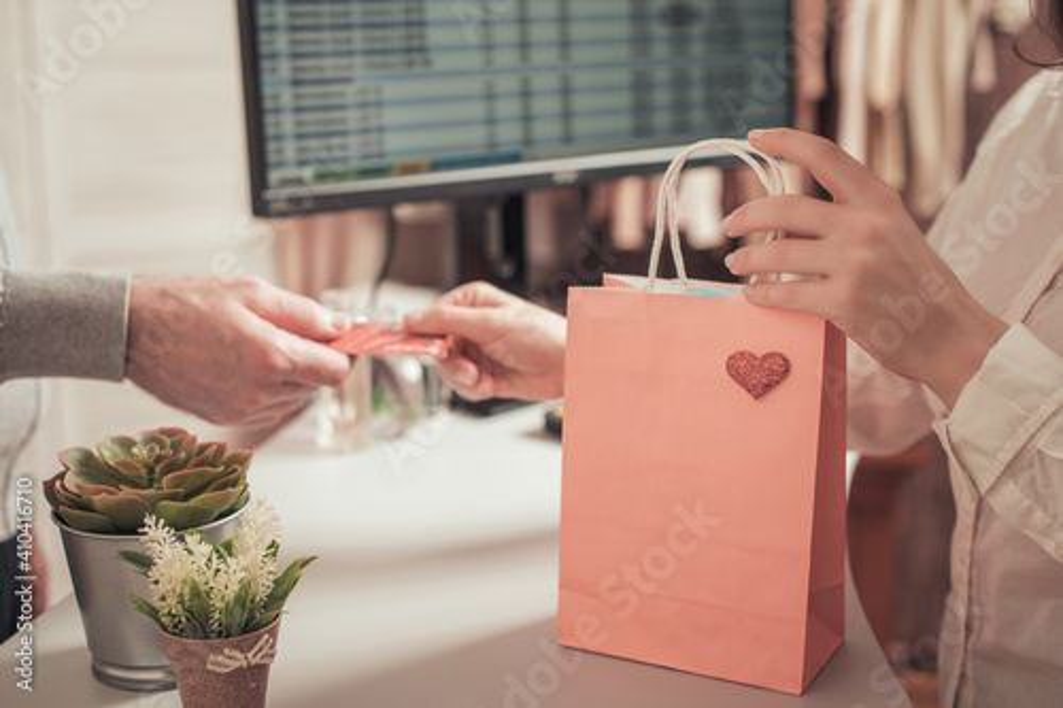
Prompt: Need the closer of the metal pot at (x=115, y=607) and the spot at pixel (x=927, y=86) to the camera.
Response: metal pot at (x=115, y=607)

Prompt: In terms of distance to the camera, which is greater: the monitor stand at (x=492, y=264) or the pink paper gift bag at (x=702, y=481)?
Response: monitor stand

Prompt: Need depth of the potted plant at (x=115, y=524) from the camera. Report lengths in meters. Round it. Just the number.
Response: 0.87

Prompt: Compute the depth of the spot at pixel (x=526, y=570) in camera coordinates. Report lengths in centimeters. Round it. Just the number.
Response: 104

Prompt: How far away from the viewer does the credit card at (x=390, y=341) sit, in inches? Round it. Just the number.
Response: 43

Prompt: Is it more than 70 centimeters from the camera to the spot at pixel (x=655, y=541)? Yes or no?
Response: yes

